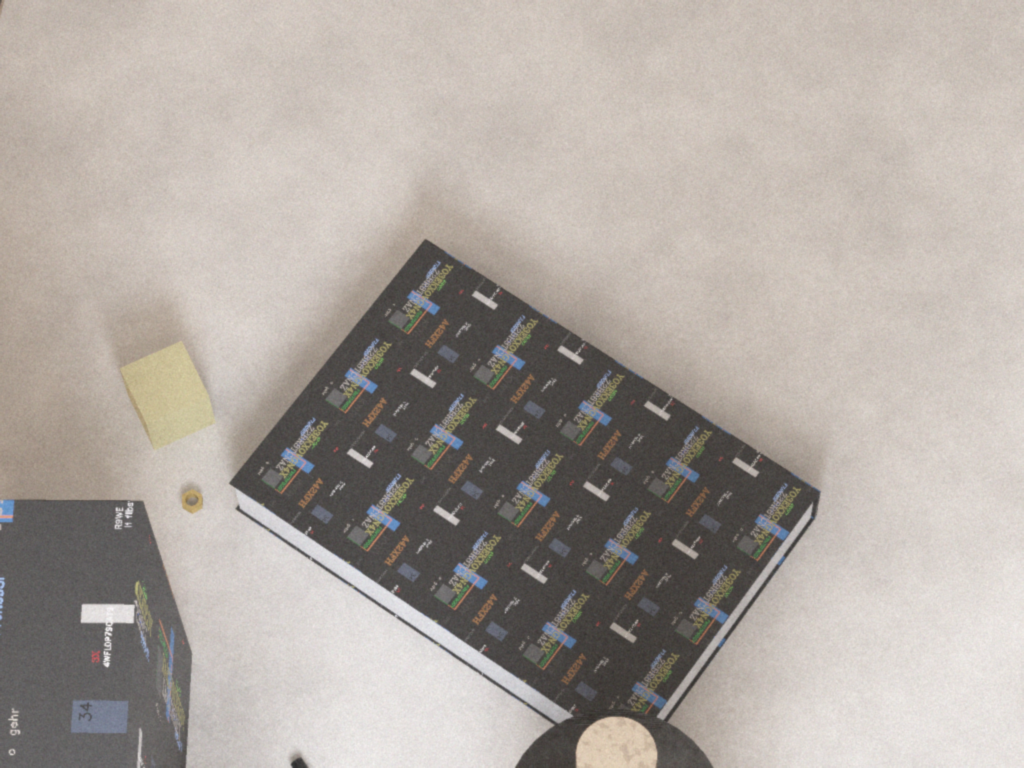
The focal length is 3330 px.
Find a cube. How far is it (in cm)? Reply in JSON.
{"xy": [168, 395], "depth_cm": 160.2}
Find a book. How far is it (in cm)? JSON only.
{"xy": [524, 497], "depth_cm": 157.6}
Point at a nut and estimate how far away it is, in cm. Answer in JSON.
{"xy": [192, 495], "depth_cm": 161.4}
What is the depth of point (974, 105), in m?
1.695
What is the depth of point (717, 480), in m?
1.578
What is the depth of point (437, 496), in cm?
157.7
